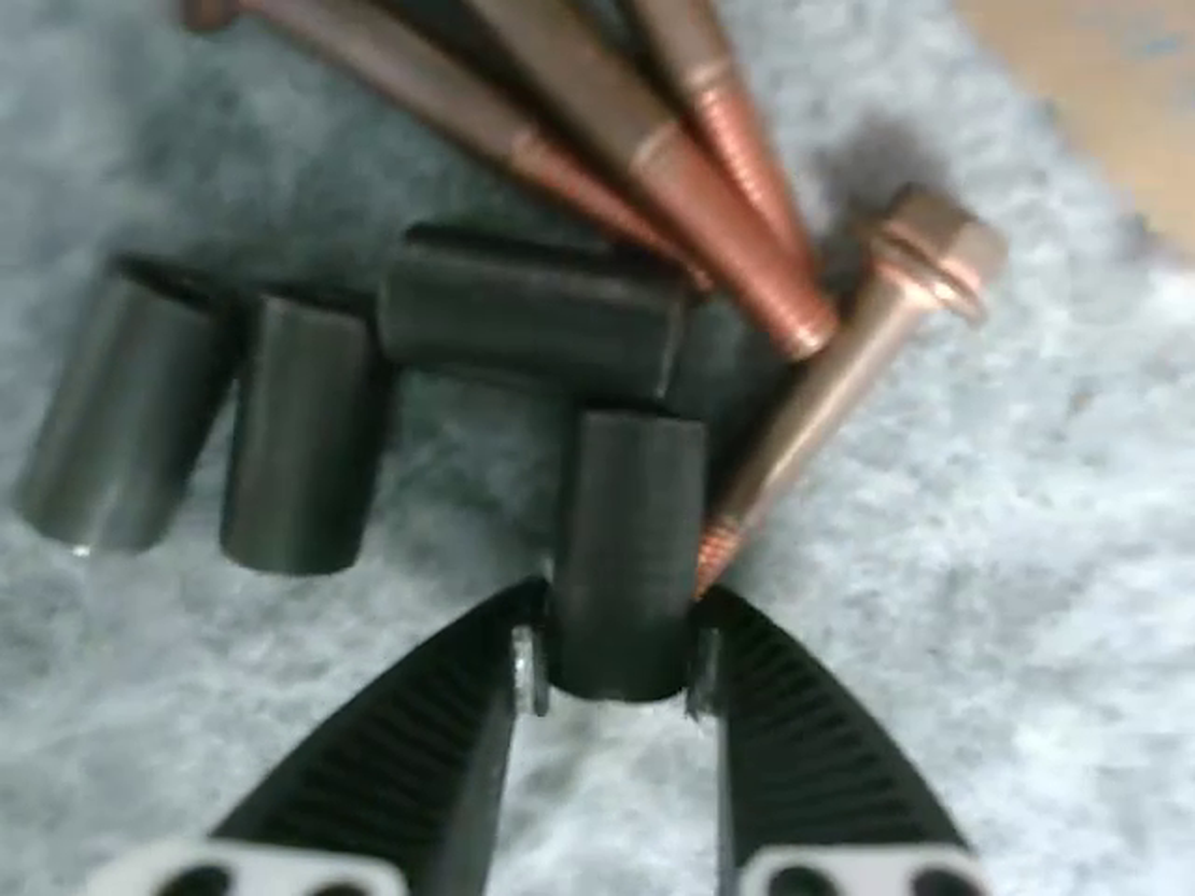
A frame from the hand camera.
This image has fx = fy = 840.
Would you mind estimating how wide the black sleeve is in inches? 0.6 inches
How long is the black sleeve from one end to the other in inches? 1.3 inches
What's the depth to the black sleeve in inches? 3.8 inches
